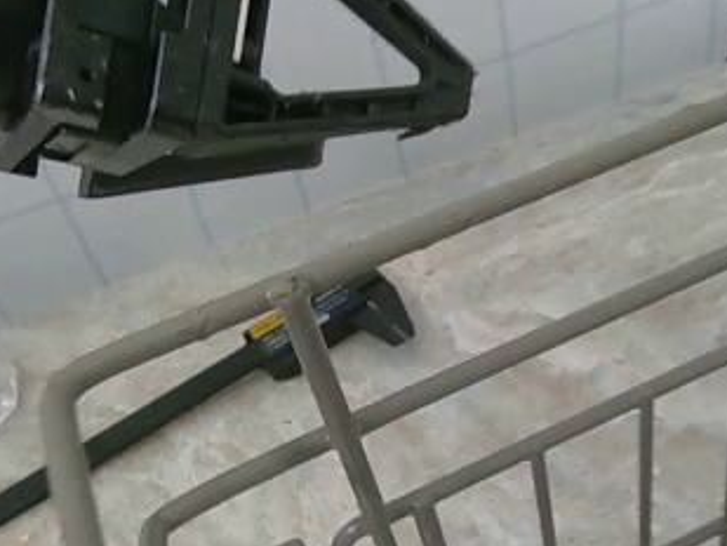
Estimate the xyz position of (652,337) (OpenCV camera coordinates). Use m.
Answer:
(0.141, 0.031, 0.435)

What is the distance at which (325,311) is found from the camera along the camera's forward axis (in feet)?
1.54

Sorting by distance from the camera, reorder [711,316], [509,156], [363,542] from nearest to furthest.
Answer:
[363,542]
[711,316]
[509,156]

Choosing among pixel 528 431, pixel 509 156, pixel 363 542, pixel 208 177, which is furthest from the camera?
pixel 509 156

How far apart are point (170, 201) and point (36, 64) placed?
37.0 centimetres

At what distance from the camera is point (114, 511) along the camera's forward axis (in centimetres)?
42.4

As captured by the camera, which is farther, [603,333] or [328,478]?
[603,333]

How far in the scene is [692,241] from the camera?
48.0cm

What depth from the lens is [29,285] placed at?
0.59 meters

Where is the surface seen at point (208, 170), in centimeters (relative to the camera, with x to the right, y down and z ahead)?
(-4.9, -3.2, 30.9)

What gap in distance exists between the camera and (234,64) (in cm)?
20.5

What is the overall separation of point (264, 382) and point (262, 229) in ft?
0.54

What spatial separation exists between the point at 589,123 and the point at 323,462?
0.951 ft

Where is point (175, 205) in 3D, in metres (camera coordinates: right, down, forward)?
(-0.112, -0.039, 0.586)

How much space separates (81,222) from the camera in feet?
1.89

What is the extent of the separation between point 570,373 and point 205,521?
0.589ft

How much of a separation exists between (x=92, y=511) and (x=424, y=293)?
1.237 feet

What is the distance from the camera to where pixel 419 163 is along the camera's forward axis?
61.3 centimetres

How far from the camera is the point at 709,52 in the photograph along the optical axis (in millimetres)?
667

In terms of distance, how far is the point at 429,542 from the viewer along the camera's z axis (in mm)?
216

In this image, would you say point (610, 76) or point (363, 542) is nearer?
point (363, 542)

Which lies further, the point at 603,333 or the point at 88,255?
the point at 88,255

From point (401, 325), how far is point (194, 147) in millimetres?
257
